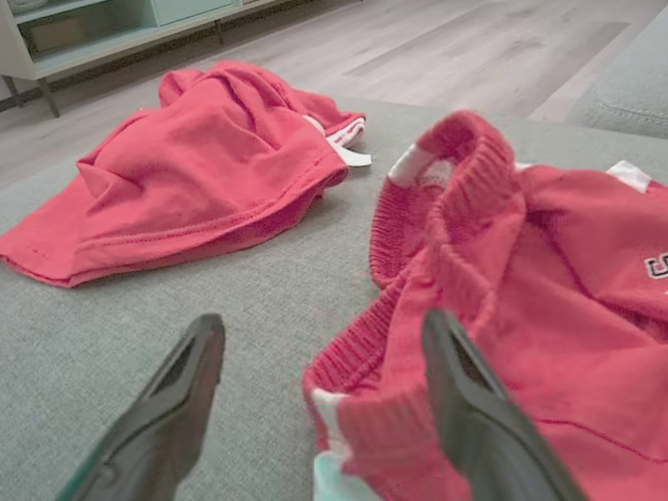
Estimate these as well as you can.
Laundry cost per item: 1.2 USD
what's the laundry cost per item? 1.2 USD
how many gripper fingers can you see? two fingers
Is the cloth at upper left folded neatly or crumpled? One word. crumpled
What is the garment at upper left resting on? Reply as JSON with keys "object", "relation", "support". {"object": "red garment", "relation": "on", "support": "grey fabric surface"}
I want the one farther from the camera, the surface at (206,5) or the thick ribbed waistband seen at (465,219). The surface at (206,5).
